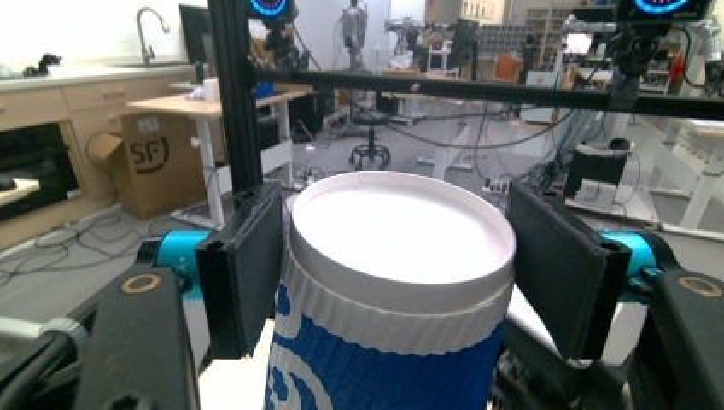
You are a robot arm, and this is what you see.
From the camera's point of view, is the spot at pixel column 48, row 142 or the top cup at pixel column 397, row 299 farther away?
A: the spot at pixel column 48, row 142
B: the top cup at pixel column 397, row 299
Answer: A: the spot at pixel column 48, row 142
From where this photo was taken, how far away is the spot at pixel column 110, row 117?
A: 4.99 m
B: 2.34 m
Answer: B: 2.34 m
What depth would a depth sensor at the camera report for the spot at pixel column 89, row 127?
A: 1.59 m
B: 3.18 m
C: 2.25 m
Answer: C: 2.25 m
